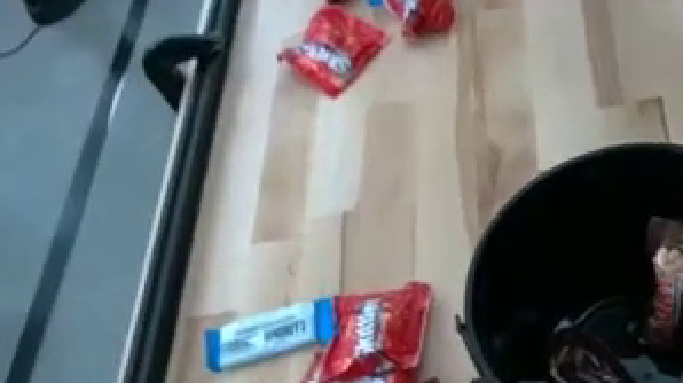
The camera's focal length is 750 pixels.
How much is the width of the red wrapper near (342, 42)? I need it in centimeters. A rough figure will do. 7 cm
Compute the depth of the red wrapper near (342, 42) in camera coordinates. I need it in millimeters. 622 mm
